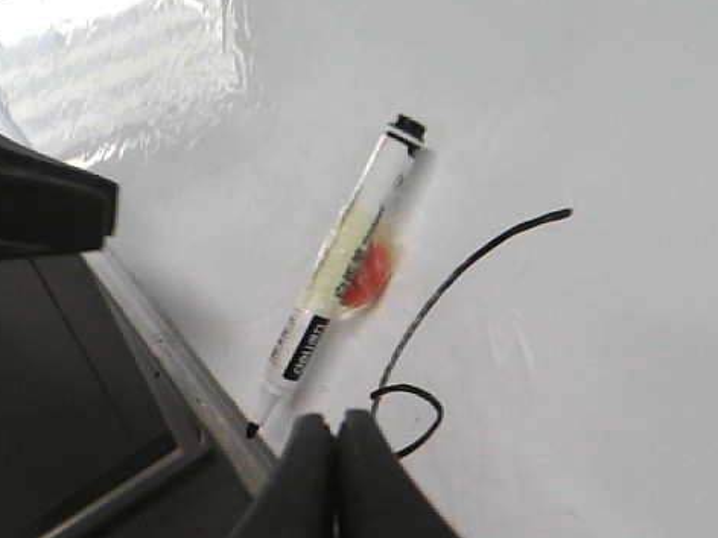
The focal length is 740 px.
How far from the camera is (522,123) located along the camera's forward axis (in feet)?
0.866

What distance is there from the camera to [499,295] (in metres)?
0.255

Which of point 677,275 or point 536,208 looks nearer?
point 677,275

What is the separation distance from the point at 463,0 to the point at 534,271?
0.383ft

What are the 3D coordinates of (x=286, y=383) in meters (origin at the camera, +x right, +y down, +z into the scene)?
(-0.028, 0.044, 0.285)

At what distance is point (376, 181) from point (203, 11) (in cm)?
22.1

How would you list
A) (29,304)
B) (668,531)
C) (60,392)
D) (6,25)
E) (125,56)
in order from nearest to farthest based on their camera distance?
1. (668,531)
2. (125,56)
3. (6,25)
4. (29,304)
5. (60,392)

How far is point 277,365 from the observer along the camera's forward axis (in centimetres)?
28.5

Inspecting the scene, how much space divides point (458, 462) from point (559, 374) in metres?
0.046

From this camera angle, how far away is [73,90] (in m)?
0.524

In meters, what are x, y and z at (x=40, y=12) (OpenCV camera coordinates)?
(-0.256, -0.206, 0.596)

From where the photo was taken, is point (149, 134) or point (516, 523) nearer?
point (516, 523)

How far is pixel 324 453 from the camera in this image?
0.096 metres

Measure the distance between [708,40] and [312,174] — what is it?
166mm

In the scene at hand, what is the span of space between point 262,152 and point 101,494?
40.60 inches

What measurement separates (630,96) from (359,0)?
0.145 metres

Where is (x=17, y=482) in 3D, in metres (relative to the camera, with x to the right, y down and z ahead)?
(-0.522, 0.326, 1.131)

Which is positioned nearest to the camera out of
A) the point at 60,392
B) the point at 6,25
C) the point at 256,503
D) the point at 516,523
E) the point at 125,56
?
the point at 256,503

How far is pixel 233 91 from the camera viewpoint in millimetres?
392

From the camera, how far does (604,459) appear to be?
22.0 cm

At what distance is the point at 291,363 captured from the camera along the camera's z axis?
28.3 cm

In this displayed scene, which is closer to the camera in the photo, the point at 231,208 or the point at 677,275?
the point at 677,275

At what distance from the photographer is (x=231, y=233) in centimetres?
36.4
